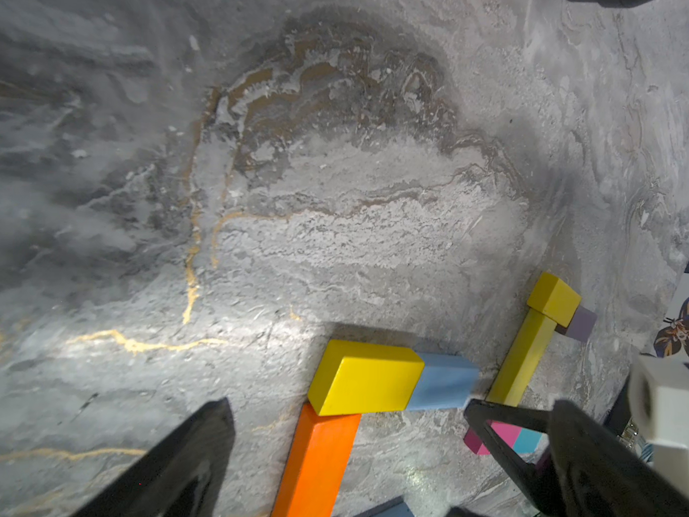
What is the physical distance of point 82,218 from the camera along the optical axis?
11.2 centimetres

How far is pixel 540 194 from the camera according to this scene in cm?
22.4

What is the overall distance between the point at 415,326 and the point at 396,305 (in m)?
0.024

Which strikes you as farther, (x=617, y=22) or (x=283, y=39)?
(x=617, y=22)

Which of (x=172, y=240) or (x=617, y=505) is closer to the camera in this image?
(x=617, y=505)

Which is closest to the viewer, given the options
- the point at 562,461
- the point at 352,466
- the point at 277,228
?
the point at 562,461

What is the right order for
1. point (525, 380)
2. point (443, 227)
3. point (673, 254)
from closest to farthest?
point (443, 227) < point (525, 380) < point (673, 254)

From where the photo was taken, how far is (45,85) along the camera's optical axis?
0.097 meters

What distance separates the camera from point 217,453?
9.9 centimetres

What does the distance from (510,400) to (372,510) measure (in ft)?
0.428

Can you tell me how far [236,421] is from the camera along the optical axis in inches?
6.43

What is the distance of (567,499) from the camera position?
0.085m

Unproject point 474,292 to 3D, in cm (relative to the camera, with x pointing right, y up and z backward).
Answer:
(9.0, -2.1, -22.1)

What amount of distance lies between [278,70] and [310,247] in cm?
6.6

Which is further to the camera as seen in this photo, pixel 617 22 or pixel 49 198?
pixel 617 22

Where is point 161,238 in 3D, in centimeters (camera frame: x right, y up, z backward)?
(-6.0, 0.7, -12.3)

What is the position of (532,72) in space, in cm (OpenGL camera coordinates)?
(11.3, 10.4, -18.1)

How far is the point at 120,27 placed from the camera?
99 mm

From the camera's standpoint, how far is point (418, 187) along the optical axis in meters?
0.168

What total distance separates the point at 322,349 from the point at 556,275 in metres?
0.224

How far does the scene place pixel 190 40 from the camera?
0.106 metres

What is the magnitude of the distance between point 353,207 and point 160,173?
0.073 m

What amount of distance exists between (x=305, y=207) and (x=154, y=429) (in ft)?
0.325
